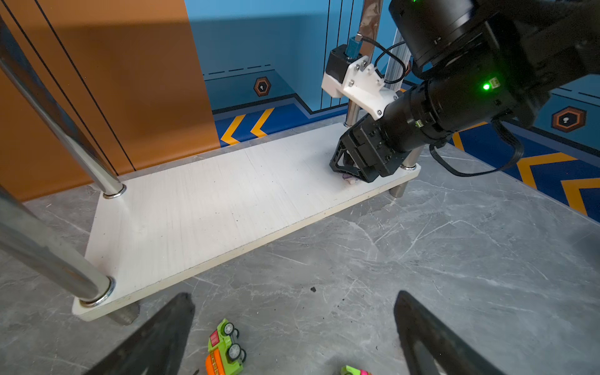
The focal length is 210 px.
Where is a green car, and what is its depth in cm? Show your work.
Position in the image: (226, 358)
Opposite edges: (207, 346), (240, 346)
Span in pixels = 240 − 207 = 33 px
True span ≈ 3.6 cm
Depth = focal length × true span / span in pixels = 210 × 3.6 / 33 = 22.9 cm
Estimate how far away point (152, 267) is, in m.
0.241
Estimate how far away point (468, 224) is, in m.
0.364
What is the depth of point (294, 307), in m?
0.273
